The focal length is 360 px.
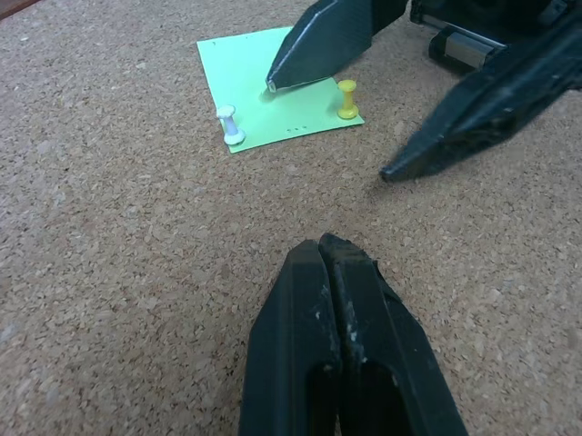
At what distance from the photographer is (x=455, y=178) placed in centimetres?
12.4

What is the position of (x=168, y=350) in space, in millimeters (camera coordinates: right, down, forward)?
(-31, 33, 91)

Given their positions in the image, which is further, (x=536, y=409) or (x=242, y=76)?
(x=242, y=76)

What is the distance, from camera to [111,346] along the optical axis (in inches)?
3.58

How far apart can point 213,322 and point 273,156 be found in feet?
0.199

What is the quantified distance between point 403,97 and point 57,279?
138 millimetres

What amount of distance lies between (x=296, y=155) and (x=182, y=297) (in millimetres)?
62

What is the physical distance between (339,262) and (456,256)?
4.5cm

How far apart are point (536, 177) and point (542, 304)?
0.049 m

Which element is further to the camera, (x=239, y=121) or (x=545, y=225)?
(x=239, y=121)

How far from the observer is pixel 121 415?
0.272ft

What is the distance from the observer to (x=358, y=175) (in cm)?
12.3

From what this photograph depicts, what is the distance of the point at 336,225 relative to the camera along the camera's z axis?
0.368 feet

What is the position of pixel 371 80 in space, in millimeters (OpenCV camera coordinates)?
(34, -60, 152)

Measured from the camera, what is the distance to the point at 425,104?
0.144 metres

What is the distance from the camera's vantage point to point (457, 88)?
0.328ft

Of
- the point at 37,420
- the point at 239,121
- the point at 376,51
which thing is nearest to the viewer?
the point at 37,420

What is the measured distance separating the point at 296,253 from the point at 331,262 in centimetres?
1.1

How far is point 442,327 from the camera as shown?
9.6 centimetres

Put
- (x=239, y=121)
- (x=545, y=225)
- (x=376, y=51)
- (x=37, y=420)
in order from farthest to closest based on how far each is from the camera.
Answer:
(x=376, y=51)
(x=239, y=121)
(x=545, y=225)
(x=37, y=420)

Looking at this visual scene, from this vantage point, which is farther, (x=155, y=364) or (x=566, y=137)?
(x=566, y=137)

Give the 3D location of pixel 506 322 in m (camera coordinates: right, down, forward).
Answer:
(0.059, 0.027, 0.097)

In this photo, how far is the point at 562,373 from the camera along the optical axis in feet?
0.298
